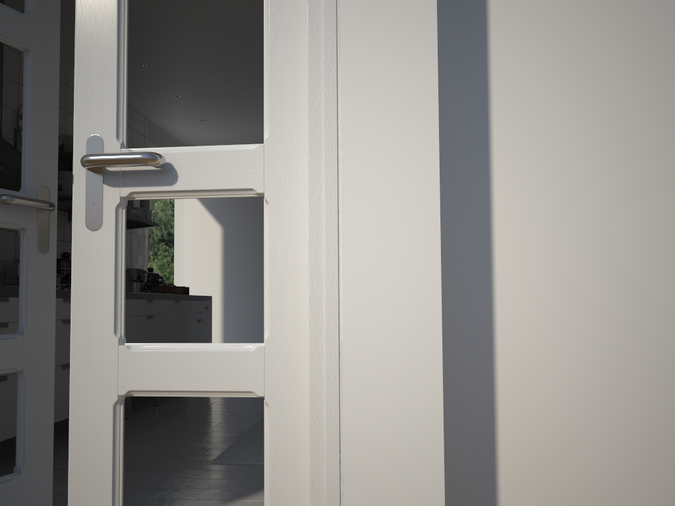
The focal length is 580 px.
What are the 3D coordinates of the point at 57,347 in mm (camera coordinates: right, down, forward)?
(-1454, 372, 3028)

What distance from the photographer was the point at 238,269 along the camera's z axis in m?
6.58

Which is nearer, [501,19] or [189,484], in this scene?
[501,19]

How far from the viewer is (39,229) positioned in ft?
6.10

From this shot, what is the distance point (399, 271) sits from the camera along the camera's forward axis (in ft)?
3.87

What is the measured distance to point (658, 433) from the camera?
51.6 inches

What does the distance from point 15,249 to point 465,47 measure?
3.32 meters

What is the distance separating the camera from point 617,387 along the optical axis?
1.32 metres

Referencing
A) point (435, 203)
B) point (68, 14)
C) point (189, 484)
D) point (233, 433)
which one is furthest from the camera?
point (68, 14)

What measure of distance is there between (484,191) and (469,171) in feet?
0.20

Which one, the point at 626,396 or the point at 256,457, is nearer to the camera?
the point at 626,396

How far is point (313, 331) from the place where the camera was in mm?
1196

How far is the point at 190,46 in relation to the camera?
412 cm

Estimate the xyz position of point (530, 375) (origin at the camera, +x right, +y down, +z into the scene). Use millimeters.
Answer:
(444, 229, 1346)

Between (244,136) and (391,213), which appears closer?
(391,213)

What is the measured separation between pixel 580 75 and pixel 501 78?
181mm

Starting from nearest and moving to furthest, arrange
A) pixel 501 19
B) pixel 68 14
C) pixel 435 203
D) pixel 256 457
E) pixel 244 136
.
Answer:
pixel 435 203, pixel 501 19, pixel 256 457, pixel 68 14, pixel 244 136

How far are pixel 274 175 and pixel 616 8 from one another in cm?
89

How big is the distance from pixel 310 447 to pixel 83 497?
1.75 feet

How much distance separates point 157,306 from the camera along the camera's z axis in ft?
14.1

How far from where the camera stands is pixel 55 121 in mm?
1927

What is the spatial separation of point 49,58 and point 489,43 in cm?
141

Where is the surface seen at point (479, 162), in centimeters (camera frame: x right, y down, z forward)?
(34, -27, 138)
